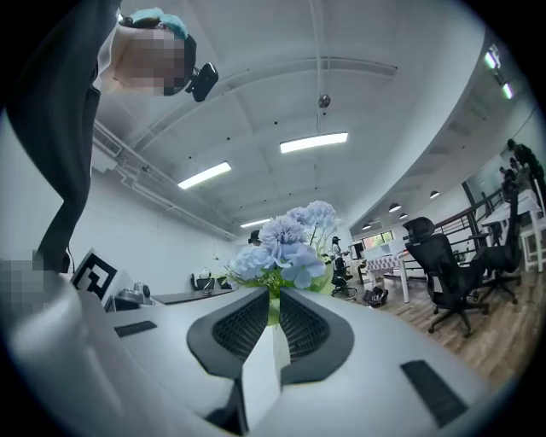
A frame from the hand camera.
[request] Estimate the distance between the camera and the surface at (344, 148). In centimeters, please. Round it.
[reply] 311 centimeters.
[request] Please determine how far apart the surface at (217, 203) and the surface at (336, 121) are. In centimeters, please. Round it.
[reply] 473 centimeters.
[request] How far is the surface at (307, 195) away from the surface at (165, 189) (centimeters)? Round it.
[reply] 508 centimeters.
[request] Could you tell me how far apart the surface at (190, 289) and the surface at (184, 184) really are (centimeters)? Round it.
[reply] 310 centimeters.
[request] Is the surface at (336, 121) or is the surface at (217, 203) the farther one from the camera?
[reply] The surface at (217, 203).
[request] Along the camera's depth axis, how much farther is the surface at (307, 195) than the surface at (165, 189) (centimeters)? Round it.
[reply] 230 centimeters.
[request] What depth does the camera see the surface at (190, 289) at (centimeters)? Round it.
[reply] 333 centimeters.
